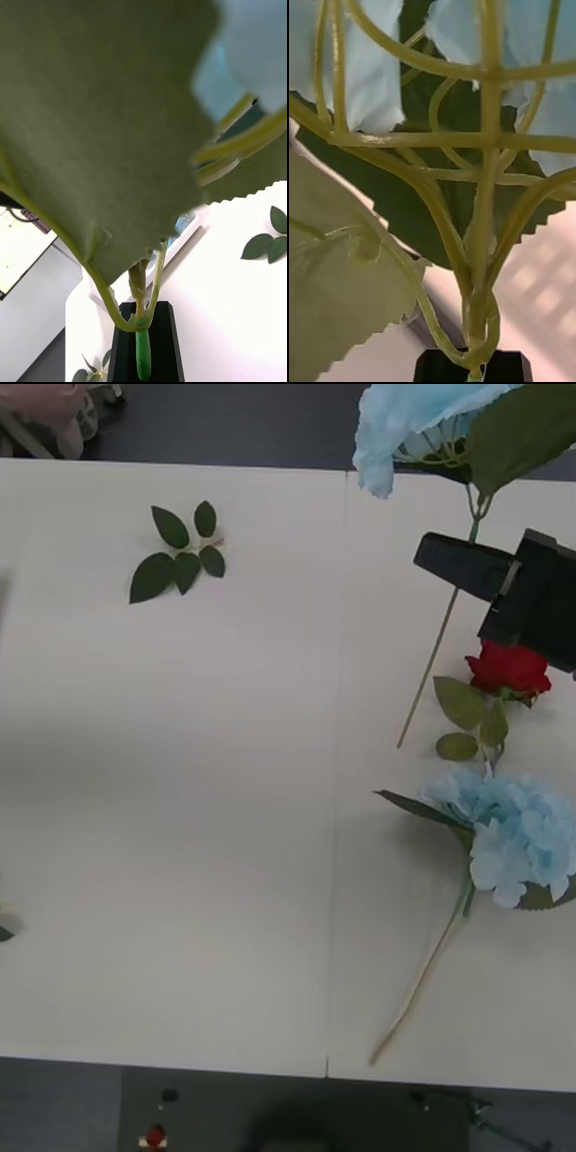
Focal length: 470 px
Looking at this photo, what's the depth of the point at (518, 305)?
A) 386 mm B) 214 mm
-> A)
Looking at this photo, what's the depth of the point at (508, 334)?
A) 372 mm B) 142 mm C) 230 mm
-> A)
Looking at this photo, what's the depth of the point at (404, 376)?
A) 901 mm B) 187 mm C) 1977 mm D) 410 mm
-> C)
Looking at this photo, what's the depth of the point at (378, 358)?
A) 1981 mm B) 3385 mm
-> A)
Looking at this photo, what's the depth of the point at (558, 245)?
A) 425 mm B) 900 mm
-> A)
